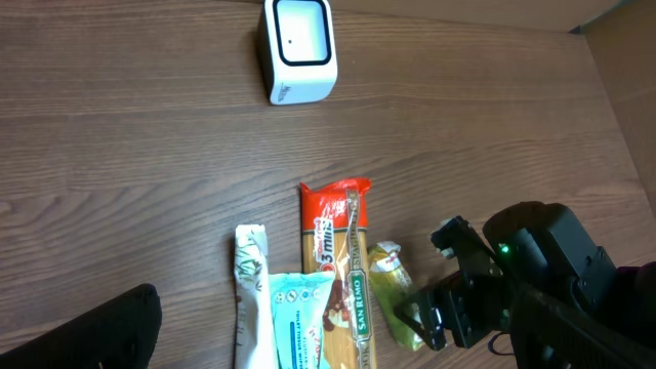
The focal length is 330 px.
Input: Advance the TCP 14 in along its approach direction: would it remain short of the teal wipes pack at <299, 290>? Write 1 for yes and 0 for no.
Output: 0
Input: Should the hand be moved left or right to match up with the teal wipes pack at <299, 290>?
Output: left
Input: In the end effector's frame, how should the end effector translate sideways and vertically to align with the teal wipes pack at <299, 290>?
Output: left 1.3 in and down 7.9 in
